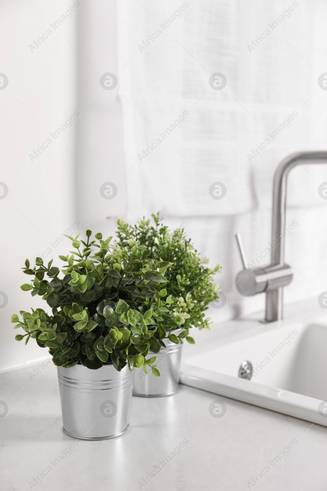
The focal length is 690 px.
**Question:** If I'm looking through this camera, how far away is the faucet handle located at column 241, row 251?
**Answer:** Roughly 1382 millimetres from the viewpoint.

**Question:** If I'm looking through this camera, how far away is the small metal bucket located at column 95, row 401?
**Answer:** Roughly 886 millimetres from the viewpoint.

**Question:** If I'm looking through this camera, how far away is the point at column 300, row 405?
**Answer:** Roughly 955 millimetres from the viewpoint.

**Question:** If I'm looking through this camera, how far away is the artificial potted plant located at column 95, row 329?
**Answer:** Roughly 897 millimetres from the viewpoint.

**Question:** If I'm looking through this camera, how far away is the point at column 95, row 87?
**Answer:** Roughly 1182 millimetres from the viewpoint.

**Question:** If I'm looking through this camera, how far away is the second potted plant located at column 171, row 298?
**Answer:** Roughly 996 millimetres from the viewpoint.

